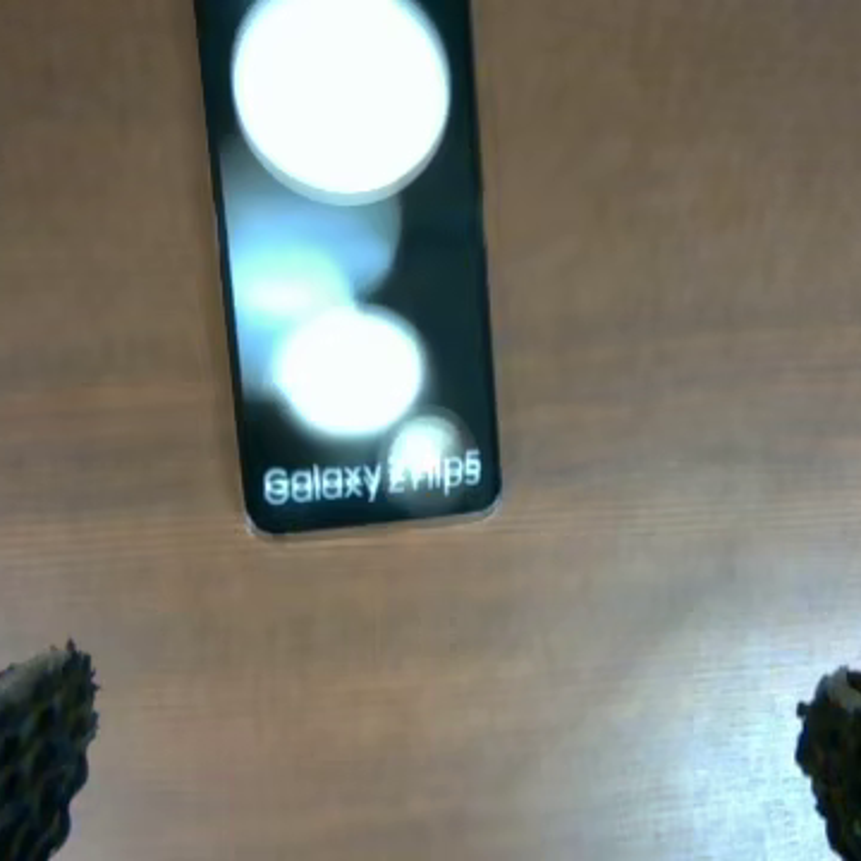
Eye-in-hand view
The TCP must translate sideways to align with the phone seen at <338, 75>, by 33 mm to the left.
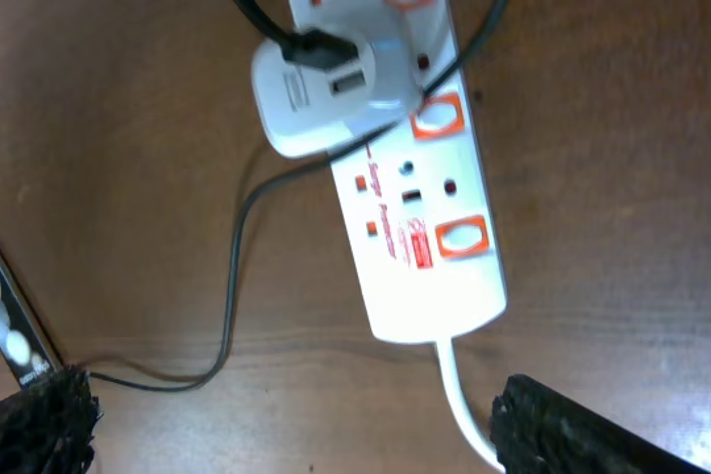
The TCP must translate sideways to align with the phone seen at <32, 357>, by 251 mm to the left.
